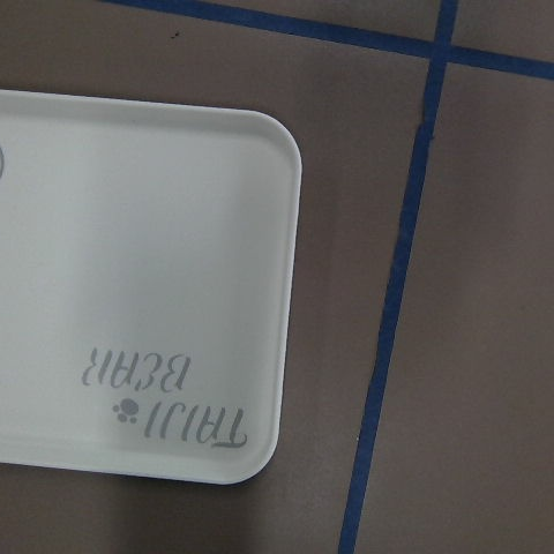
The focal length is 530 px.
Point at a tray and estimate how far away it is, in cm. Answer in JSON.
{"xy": [120, 231], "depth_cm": 32.8}
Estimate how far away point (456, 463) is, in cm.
33.3
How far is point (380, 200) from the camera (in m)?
0.326
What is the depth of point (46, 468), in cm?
33.5
